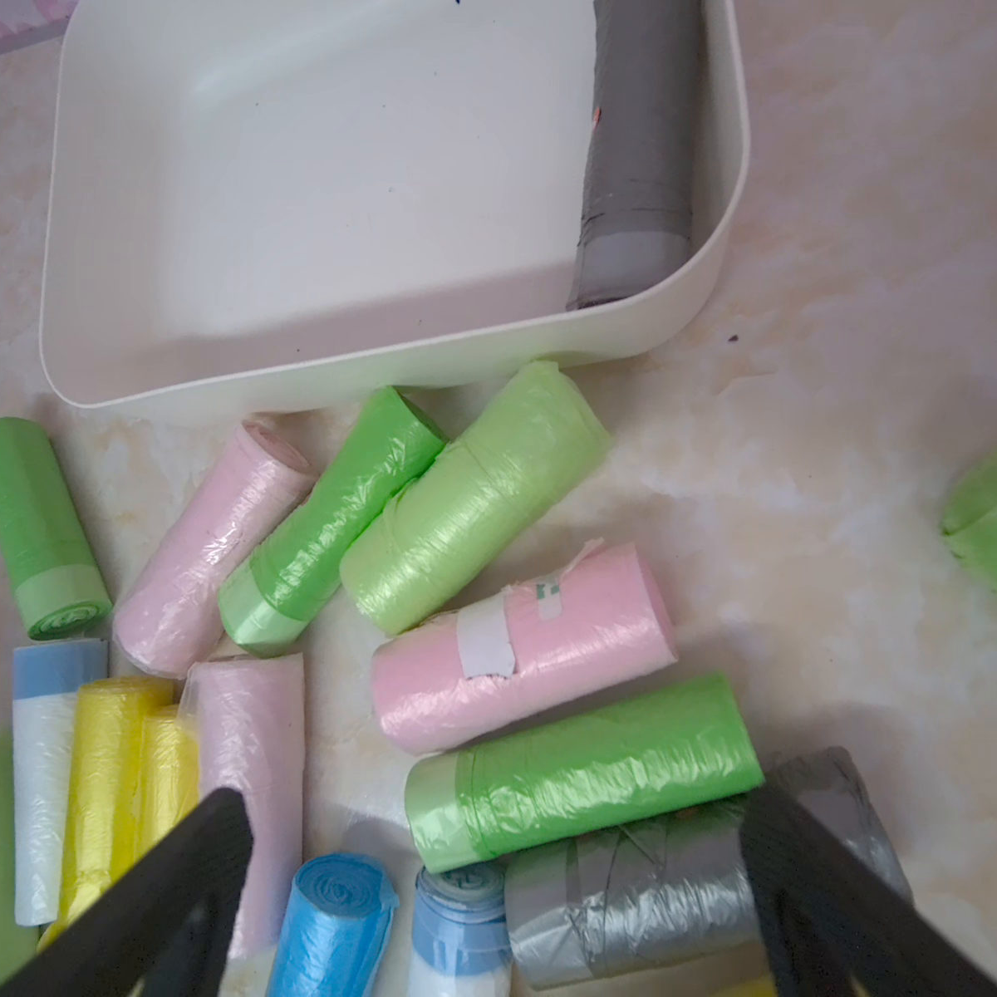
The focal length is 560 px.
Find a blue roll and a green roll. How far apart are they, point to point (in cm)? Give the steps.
Blue roll: at (346, 901), depth ≈ 26.6 cm
Green roll: at (533, 444), depth ≈ 23.6 cm
Offset across the image ≈ 21.8 cm
Depth offset = 26.6 − 23.6 = 3.0 cm
Total distance = √(offset across the image² + depth offset²) = √(21.8² + 3.0²) = 22.0 cm
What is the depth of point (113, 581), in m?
0.381
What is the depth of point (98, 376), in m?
0.329
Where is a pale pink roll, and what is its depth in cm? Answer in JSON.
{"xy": [169, 631], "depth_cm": 30.2}
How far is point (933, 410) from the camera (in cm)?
22.9
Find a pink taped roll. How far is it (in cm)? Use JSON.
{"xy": [240, 697], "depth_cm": 27.8}
